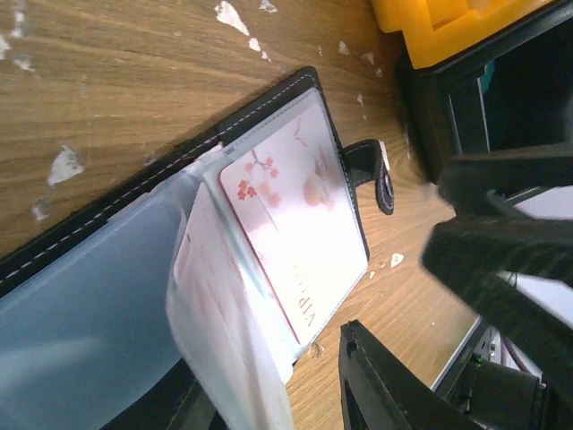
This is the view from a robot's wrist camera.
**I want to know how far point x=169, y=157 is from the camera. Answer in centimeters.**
Approx. 10.0 cm

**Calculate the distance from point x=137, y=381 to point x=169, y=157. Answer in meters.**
Approx. 0.063 m

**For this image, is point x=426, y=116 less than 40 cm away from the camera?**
Yes

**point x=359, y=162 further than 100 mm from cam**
Yes

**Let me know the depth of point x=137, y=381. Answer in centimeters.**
Approx. 9.7 cm

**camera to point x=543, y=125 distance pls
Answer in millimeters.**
Approx. 251 mm

